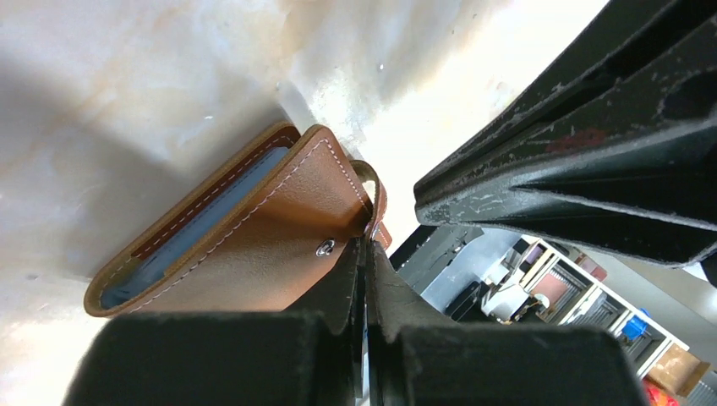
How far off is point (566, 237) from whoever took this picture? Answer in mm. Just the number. 115
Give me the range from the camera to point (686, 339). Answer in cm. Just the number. 282.1
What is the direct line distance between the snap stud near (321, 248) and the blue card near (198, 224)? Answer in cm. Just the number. 4.7
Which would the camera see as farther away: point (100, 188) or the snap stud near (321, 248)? snap stud near (321, 248)
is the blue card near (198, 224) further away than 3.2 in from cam Yep.
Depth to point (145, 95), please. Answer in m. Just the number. 0.078
